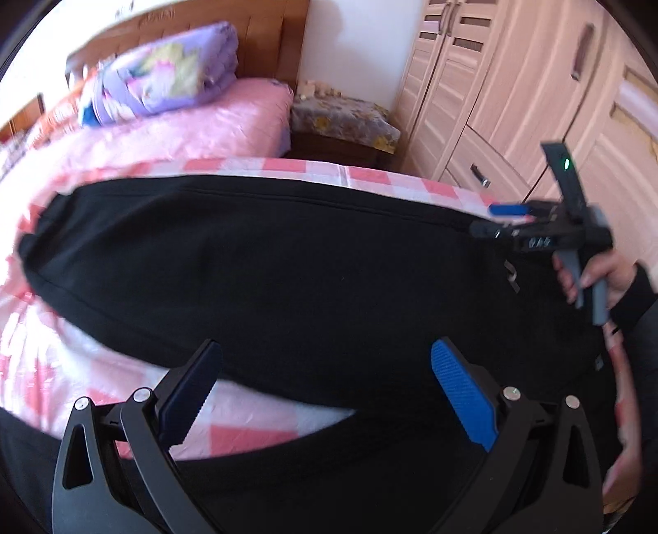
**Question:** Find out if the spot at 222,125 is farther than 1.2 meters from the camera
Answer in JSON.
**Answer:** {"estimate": false}

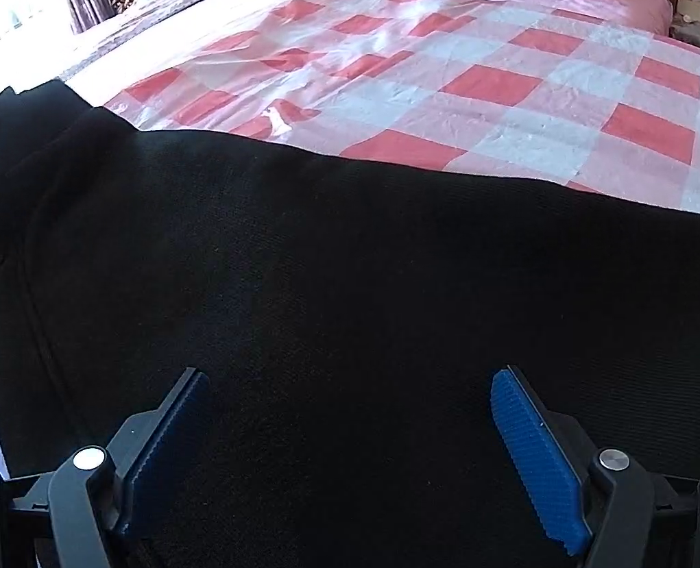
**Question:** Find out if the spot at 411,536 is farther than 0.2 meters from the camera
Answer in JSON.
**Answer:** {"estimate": false}

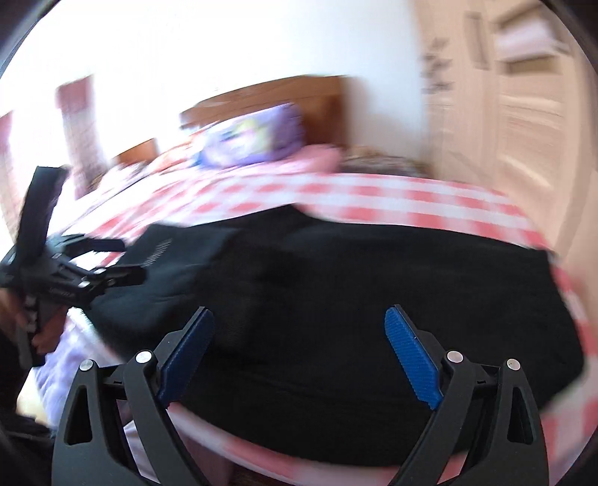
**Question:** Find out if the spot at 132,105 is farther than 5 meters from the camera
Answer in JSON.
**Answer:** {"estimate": false}

